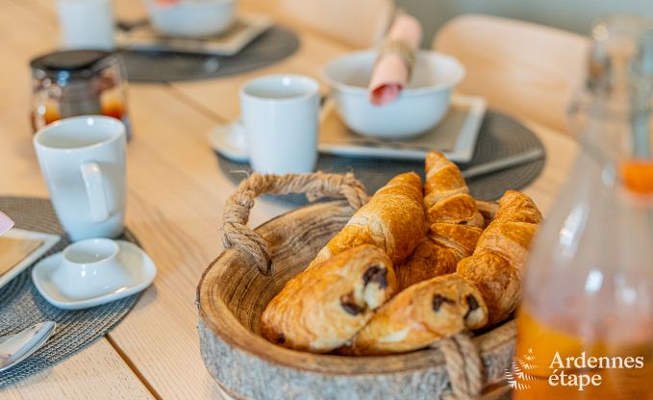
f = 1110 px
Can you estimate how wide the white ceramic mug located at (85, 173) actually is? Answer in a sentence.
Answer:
I'd say 0.075 m.
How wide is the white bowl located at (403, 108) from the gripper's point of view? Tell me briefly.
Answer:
Just about 0.130 m.
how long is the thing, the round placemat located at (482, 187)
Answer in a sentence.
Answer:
It's 0.337 m long.
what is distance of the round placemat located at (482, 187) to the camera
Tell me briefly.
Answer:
1.136 m, roughly.
